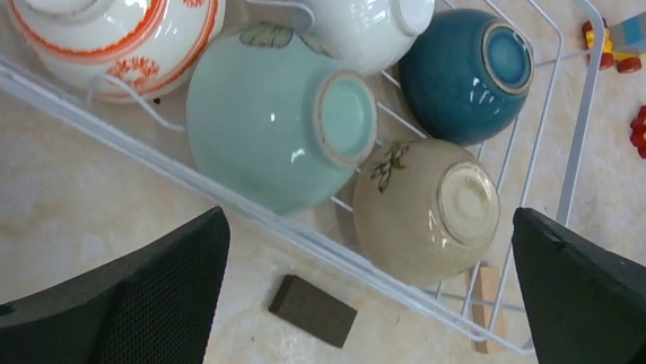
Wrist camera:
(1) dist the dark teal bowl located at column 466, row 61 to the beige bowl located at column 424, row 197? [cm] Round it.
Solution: 12 cm.
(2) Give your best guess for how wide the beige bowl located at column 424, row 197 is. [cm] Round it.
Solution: 11 cm.
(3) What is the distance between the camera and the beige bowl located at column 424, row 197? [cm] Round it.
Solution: 33 cm.
